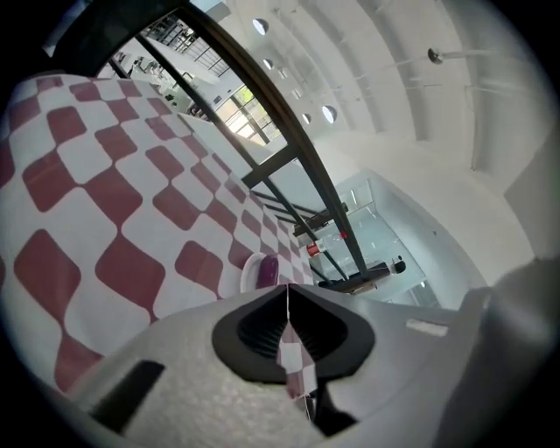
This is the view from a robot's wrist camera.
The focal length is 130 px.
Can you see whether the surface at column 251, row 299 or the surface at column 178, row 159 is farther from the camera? the surface at column 178, row 159
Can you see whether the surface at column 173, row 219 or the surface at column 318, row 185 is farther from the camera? the surface at column 318, row 185
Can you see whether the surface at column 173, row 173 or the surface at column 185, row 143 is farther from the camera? the surface at column 185, row 143
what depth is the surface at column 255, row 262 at about 0.334 m
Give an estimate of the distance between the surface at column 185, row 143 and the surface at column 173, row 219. about 0.251 m
